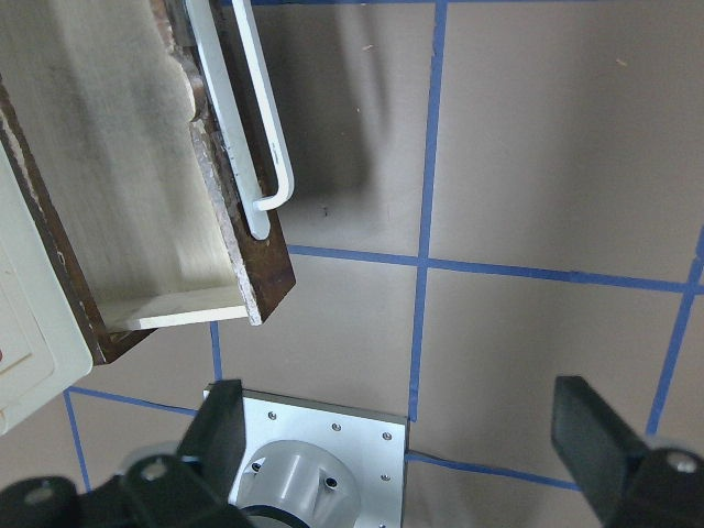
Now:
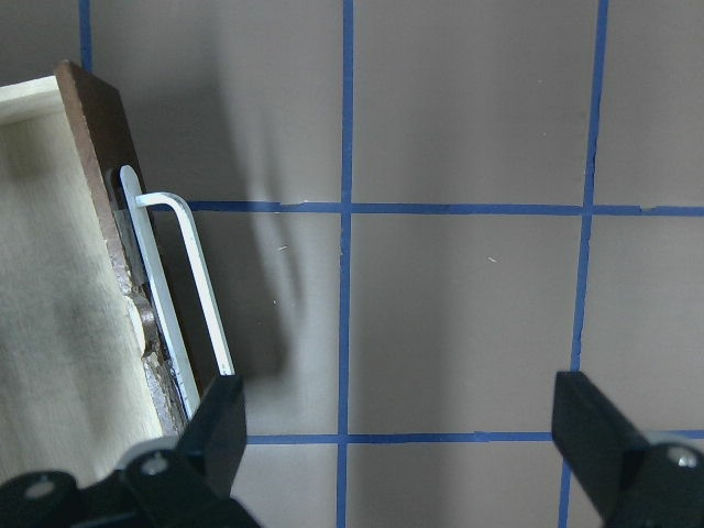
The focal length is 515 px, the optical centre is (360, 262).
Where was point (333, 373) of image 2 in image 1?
[417, 192]
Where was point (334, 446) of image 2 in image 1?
[414, 268]
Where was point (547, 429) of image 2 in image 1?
[659, 277]
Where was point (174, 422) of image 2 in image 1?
[221, 192]
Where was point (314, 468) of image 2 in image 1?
[392, 288]
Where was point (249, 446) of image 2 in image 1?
[329, 258]
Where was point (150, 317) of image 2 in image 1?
[198, 84]
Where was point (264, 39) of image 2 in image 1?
out of view
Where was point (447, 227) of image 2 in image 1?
[565, 18]
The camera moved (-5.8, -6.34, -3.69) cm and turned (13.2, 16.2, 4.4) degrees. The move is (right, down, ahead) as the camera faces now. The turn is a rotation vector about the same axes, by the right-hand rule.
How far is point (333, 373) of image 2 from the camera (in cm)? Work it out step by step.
Same point in image 1: (417, 192)
Lens distortion: small
With the camera's turn undone = (417, 192) rotated by (-13.2, -16.2, -4.4) degrees = (269, 313)
Disparity in x = 269 − 333 = -64 px
Pixels from centre = 269 − 360 = -91 px
Depth = (focal length × move right − pixels from centre × move ahead) / disparity = (515 × (-5.8) − (-91) × (-3.69)) / (-64) = (-2987 − 335.79) / (-64) = -3322.79 / (-64) = 51.9 cm
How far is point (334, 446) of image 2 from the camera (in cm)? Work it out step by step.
Same point in image 1: (414, 268)
Lens distortion: small
With the camera's turn undone = (414, 268) rotated by (-13.2, -16.2, -4.4) degrees = (271, 392)
Disparity in x = 271 − 334 = -63 px
Pixels from centre = 271 − 360 = -89 px
Depth = (focal length × move right − pixels from centre × move ahead) / disparity = (515 × (-5.8) − (-89) × (-3.69)) / (-63) = (-2987 − 328.41) / (-63) = -3315.41 / (-63) = 52.6 cm
